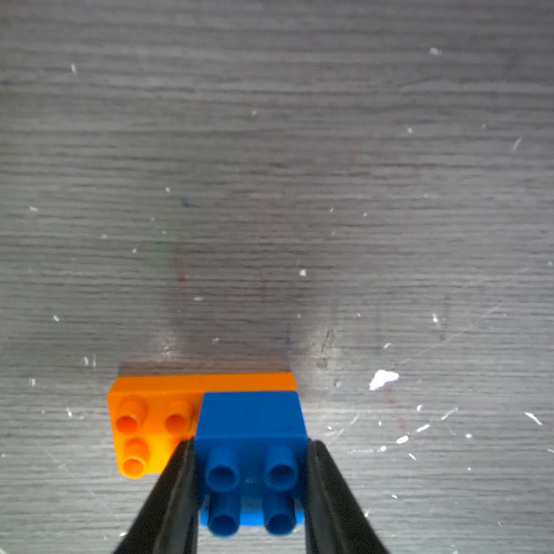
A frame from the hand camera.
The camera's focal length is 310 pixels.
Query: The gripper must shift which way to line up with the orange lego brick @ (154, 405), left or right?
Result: left
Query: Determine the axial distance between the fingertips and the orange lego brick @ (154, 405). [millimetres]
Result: about 12 millimetres
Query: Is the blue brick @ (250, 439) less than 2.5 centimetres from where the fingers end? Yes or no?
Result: yes
